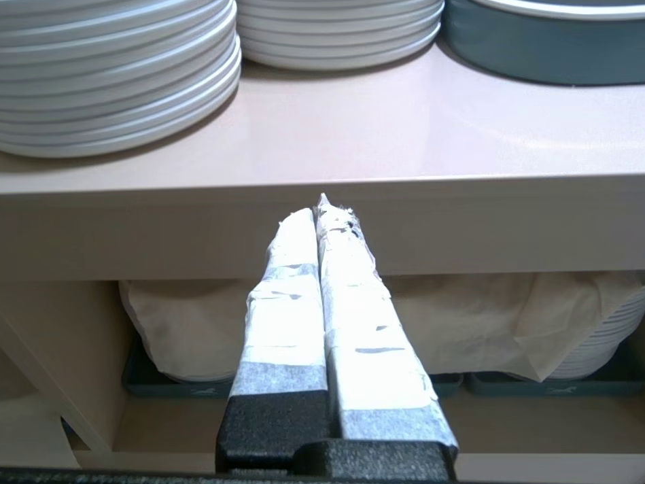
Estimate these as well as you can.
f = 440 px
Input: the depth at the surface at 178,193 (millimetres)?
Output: Looks like 282 mm.
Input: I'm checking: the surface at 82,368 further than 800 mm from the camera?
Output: no
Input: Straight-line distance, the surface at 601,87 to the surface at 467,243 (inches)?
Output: Straight line: 7.4 in.
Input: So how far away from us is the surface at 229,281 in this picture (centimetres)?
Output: Its depth is about 54.1 cm.
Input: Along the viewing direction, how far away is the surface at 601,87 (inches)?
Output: Somewhere near 15.1 in.
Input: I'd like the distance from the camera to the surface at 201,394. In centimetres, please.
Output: It's 65.9 cm away.
